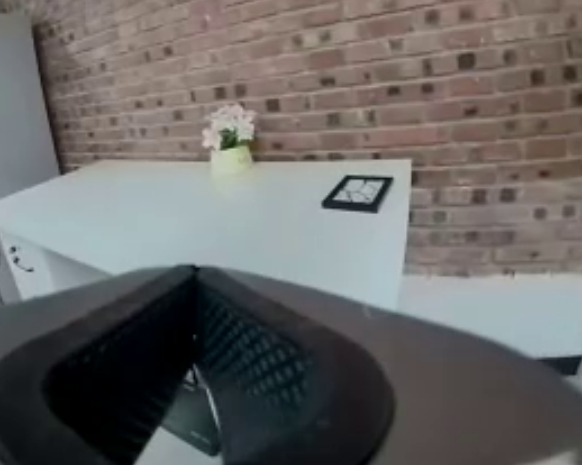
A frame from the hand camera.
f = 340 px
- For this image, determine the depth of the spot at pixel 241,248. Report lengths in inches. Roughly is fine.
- approx. 24 inches
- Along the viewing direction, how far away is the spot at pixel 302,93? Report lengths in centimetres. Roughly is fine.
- approx. 91 centimetres
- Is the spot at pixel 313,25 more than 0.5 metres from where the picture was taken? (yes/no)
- yes
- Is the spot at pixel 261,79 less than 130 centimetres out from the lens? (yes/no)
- yes
